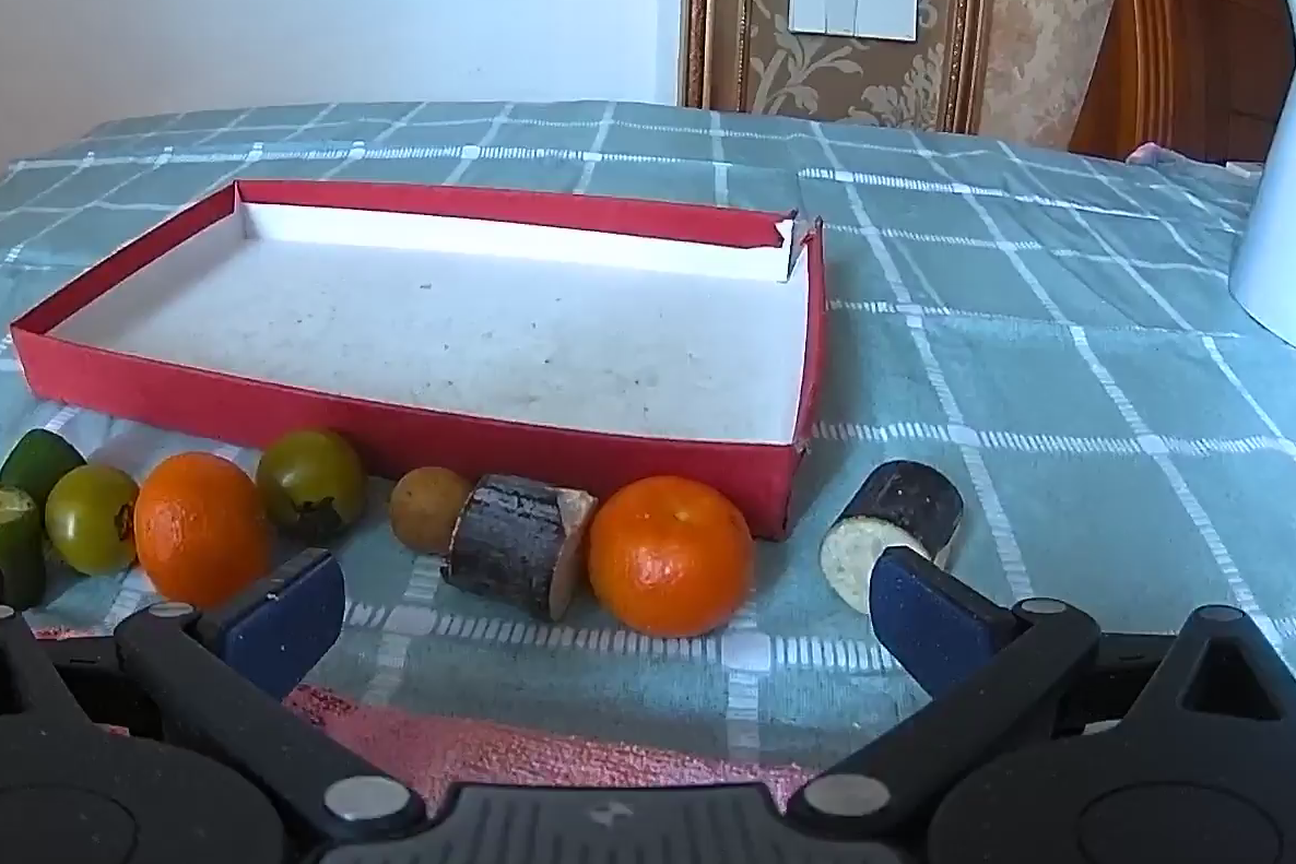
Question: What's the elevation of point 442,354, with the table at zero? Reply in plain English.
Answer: It's 0.0 inches up.

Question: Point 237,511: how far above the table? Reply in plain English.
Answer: Its height is 1.3 inches.

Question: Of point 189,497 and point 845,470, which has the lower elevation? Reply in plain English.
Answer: It's point 845,470.

